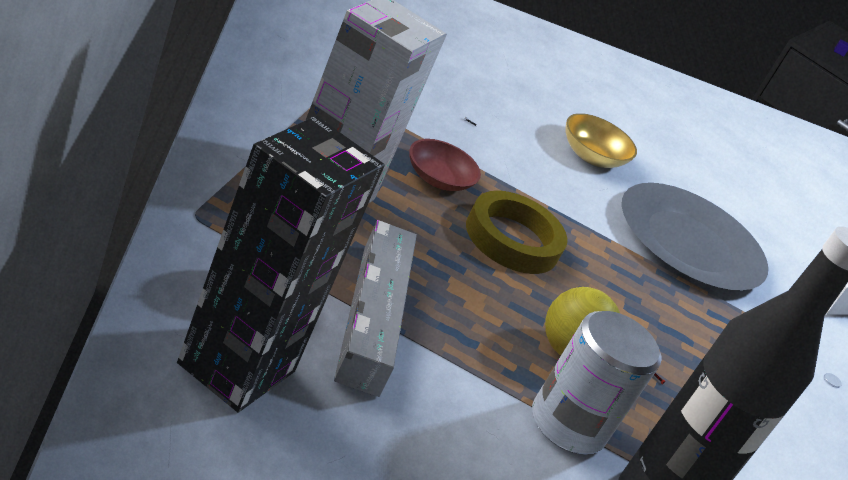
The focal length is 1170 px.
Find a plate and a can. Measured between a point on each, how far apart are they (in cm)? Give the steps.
Plate: at (695, 236), depth: about 139.2 cm
Can: at (596, 382), depth: about 97.2 cm
Difference across the image: about 21.7 cm
Depth difference = 139.2 - 97.2 = 42.0 cm
Total distance = sqrt(difference across the image^2 + depth difference^2) = sqrt(21.7^2 + 42.0^2) = 47.3 cm
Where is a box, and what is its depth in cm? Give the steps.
Pixel: (376, 76)
Edges: (322, 76), (410, 114)
Size in the image = sqrt((410 - 322)^2 + (114 - 76)^2) = 96 px
Actual size: about 9.3 cm
Depth = focal length * actual size / size in the image = 1170 * 9.3 / 96 = 113.3 cm
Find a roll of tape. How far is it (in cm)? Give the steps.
Pixel: (509, 247)
Edges: (471, 209), (560, 254)
Size in the image = sqrt((560 - 471)^2 + (254 - 209)^2) = 100 px
Actual size: about 10.3 cm
Depth = focal length * actual size / size in the image = 1170 * 10.3 / 100 = 120.5 cm
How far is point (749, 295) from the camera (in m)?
1.343
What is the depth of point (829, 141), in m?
1.787
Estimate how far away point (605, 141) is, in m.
1.485
